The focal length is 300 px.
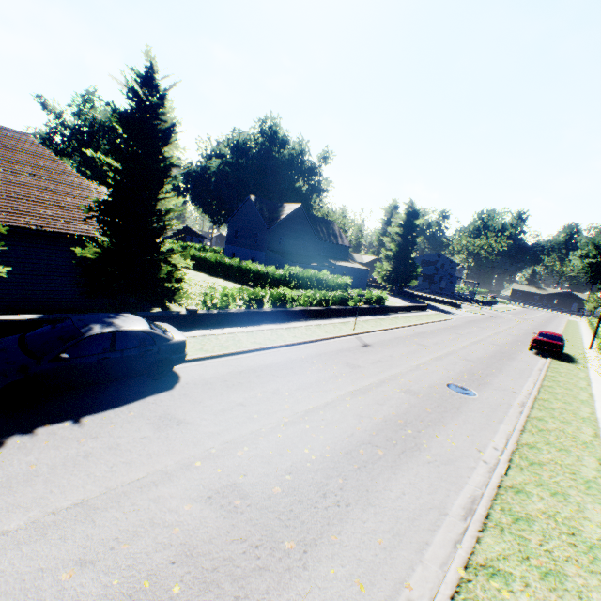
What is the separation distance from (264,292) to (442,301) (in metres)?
39.6

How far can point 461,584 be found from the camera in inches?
171

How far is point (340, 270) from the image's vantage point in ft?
156

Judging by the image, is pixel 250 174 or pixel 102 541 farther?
pixel 250 174

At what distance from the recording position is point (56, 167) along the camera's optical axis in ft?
49.1

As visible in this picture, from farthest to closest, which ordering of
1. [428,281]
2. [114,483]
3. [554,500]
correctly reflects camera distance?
[428,281] > [554,500] > [114,483]

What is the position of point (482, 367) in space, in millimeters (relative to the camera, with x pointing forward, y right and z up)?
(16109, 9741, -3599)

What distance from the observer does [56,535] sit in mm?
4148

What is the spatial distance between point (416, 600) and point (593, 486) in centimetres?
621

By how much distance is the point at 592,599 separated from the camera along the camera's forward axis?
4453 millimetres

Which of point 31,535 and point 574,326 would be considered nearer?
point 31,535

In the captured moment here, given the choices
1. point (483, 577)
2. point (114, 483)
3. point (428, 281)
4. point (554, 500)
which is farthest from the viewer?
point (428, 281)

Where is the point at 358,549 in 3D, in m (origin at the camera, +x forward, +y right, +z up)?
(4.71, 0.91, -3.91)

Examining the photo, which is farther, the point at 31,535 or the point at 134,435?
the point at 134,435

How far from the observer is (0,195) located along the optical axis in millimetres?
12234

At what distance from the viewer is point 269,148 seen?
5909 cm

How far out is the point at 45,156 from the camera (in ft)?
49.2

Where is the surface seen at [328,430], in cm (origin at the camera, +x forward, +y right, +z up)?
(779, 72, -337)

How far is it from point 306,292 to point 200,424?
14.2m

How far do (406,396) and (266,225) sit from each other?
114ft

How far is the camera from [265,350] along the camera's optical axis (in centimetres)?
1297

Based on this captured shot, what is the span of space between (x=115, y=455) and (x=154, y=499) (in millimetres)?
1397

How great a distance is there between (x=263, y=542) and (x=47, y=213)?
15.3 metres
